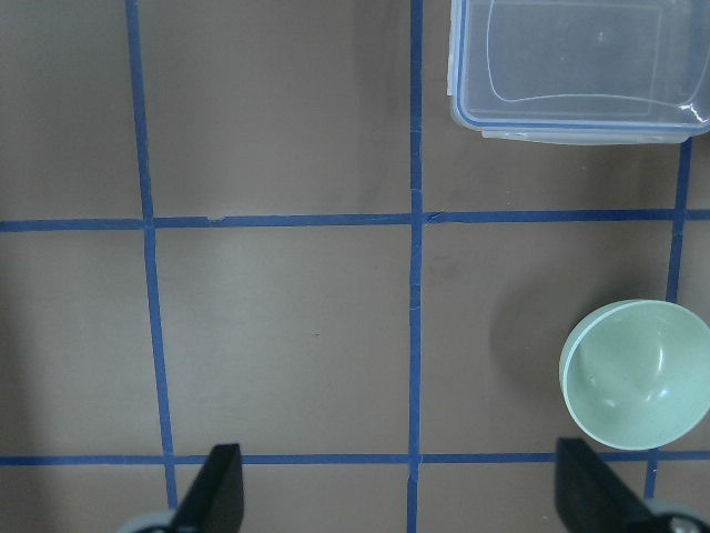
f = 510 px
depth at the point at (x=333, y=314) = 49cm
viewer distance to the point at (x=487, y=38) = 39cm
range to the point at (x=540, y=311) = 48cm
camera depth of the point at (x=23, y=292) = 48cm
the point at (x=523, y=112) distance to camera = 40cm
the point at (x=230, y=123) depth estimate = 46cm
